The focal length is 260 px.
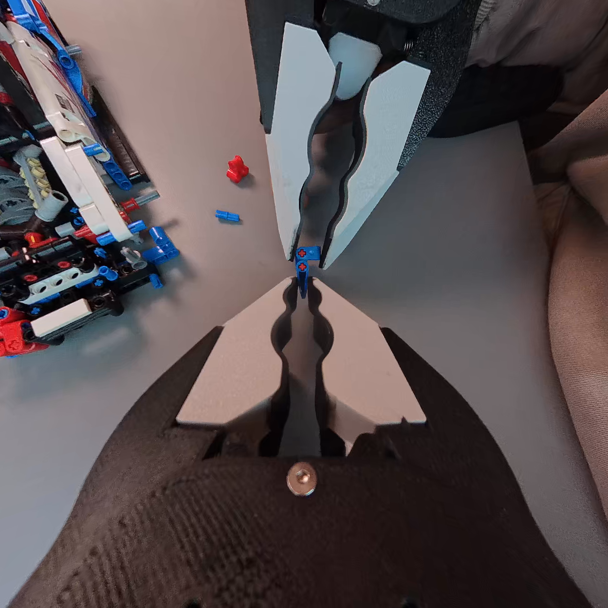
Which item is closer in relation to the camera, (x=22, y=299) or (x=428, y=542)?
(x=428, y=542)

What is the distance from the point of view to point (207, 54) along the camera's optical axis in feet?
0.745

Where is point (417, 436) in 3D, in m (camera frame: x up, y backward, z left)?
(-0.032, -0.062, -0.027)

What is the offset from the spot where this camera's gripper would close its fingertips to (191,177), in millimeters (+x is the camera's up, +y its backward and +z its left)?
(78, -35, 83)

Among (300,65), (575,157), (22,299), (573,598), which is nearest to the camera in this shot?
(573,598)

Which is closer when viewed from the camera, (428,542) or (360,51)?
(428,542)

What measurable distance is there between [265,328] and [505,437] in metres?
0.158

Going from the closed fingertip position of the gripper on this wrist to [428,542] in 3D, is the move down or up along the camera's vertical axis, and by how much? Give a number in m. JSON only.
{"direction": "down", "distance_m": 0.054}

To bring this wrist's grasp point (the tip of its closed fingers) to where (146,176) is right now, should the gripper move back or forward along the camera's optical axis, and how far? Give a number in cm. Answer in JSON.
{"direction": "forward", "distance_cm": 2.6}

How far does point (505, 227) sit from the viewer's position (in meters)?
0.195

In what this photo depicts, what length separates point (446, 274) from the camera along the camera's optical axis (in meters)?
0.179

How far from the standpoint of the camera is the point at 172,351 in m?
0.149

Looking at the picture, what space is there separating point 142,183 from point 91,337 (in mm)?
111

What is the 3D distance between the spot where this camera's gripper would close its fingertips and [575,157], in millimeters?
241

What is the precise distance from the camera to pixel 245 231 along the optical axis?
0.177 metres

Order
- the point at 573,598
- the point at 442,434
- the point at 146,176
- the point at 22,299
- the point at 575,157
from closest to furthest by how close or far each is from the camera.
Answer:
the point at 573,598 < the point at 442,434 < the point at 22,299 < the point at 146,176 < the point at 575,157

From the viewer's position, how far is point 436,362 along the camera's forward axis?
15.9cm

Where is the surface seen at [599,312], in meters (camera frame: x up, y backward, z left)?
(-0.005, -0.148, -0.172)

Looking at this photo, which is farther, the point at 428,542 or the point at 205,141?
the point at 205,141

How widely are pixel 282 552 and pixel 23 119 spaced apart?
21.8cm

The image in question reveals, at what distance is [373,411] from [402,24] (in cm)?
15.1

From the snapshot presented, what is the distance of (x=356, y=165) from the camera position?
0.127 m

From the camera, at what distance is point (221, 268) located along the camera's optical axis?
168 mm

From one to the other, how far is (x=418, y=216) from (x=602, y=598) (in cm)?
23.2

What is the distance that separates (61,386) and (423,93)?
23.5 centimetres

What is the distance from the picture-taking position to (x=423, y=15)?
0.336ft

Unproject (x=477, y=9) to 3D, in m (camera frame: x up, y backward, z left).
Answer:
(0.123, -0.106, -0.072)
